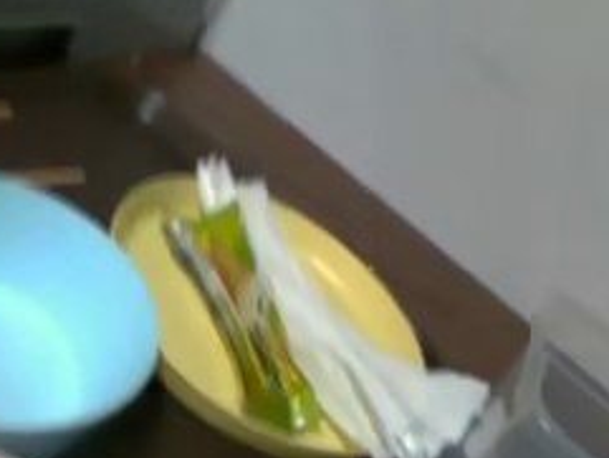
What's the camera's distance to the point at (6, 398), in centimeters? Approximately 31.8cm.
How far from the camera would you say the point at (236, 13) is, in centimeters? Approximately 67.3cm.
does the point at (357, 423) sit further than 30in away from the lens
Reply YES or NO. NO.
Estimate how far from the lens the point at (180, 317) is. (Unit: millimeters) Approximately 409mm.
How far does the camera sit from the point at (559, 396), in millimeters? Approximately 442mm.
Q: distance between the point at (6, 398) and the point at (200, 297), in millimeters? Approximately 129mm.
